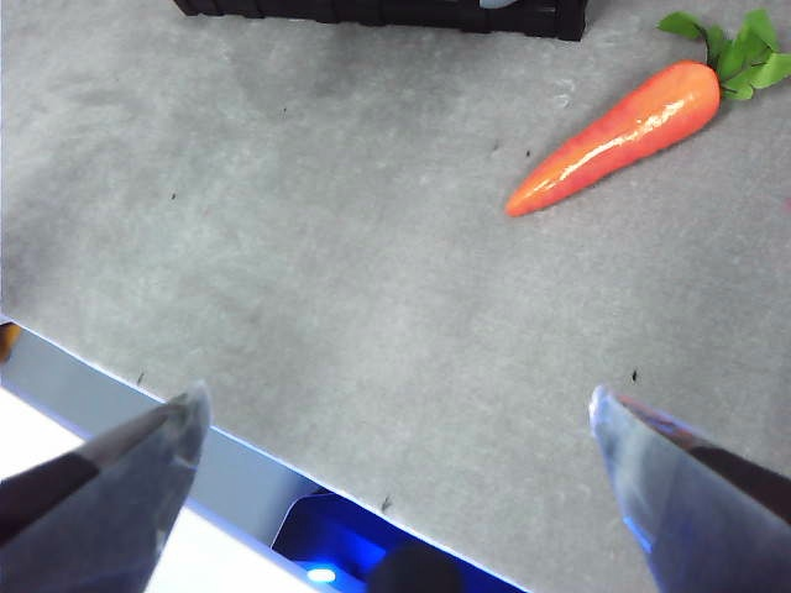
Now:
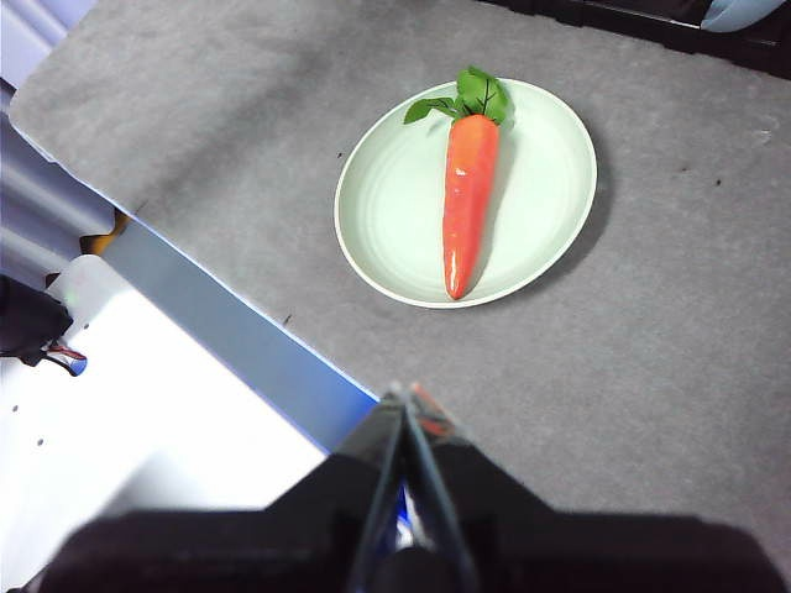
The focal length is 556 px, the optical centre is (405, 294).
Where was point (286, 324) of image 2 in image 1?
[140, 383]
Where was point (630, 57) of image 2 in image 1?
[433, 47]
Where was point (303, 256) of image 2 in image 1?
[149, 308]
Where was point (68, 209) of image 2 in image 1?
out of view
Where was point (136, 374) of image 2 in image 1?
out of view
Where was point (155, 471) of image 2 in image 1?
hidden
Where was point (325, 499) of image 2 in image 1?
on the gripper
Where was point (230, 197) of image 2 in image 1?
[70, 262]
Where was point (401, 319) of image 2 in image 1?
[253, 353]
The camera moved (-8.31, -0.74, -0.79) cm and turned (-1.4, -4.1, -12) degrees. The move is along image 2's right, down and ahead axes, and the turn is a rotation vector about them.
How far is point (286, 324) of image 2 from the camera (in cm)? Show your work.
Same point in image 1: (140, 383)
Lens distortion: small
Corrected for the turn = (140, 383) rotated by (1.4, 4.1, 12) degrees = (177, 316)
Shift in x = 177 - 286 = -109 px
Pixels from centre = 177 - 405 = -228 px
Depth = (focal length × move right - pixels from centre × move ahead) / shift = (556 × (-8.31) - (-228) × (-0.79)) / (-109) = (-4620.36 - 180.12) / (-109) = -4800.48 / (-109) = 44.0 cm
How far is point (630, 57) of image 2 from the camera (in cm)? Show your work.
Same point in image 1: (433, 47)
Lens distortion: small
Corrected for the turn = (433, 47) rotated by (1.4, 4.1, 12) degrees = (527, 44)
Shift in x = 527 - 630 = -103 px
Pixels from centre = 527 - 405 = 122 px
Depth = (focal length × move right - pixels from centre × move ahead) / shift = (556 × (-8.31) - 122 × (-0.79)) / (-103) = (-4620.36 - (-96.38)) / (-103) = -4523.98 / (-103) = 43.9 cm
